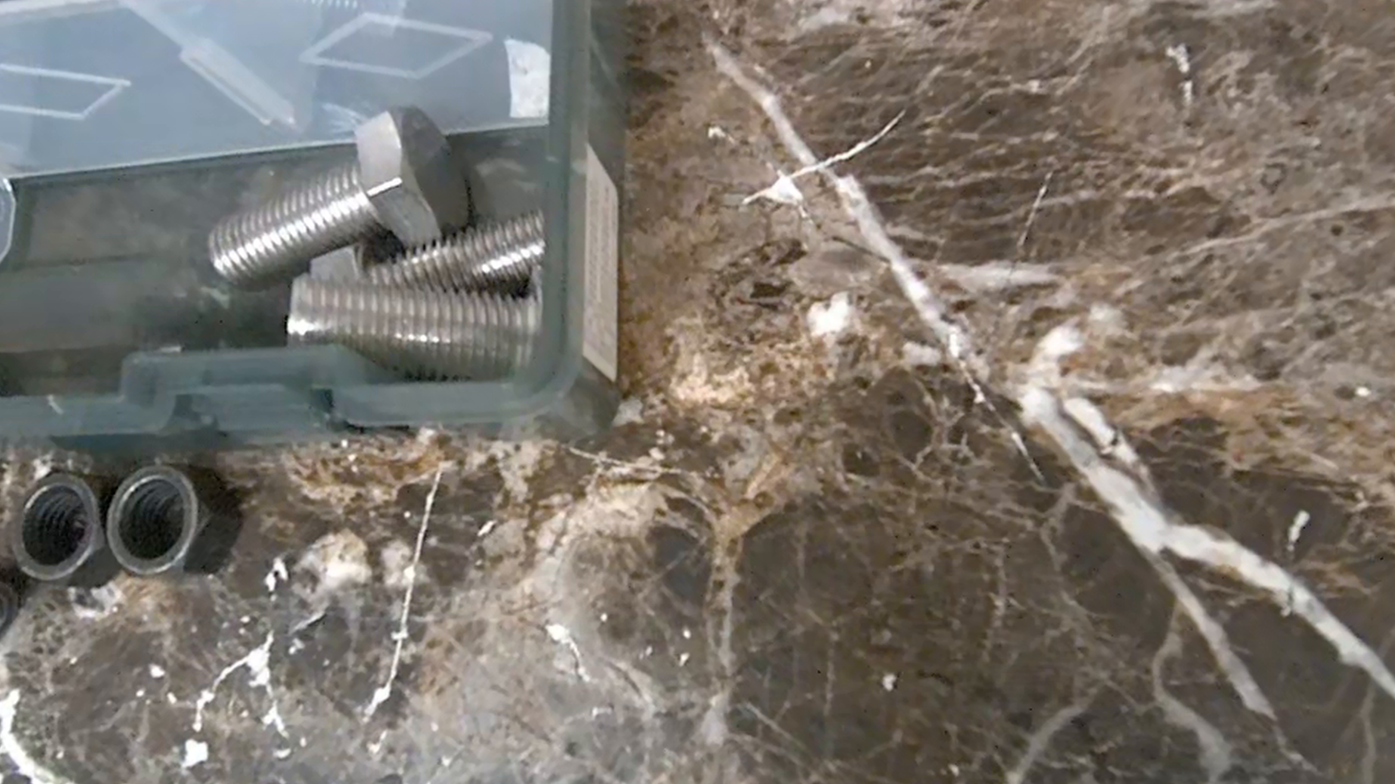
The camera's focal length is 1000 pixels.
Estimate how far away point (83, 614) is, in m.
0.208
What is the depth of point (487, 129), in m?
0.207
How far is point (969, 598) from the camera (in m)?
0.176
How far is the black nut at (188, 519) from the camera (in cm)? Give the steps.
Real span: about 2.6 cm
Edges: (105, 519), (238, 519)
Apparent span = 238 - 105 = 133 px
Depth = focal length * real span / apparent span = 1000 * 2.6 / 133 = 19.5 cm
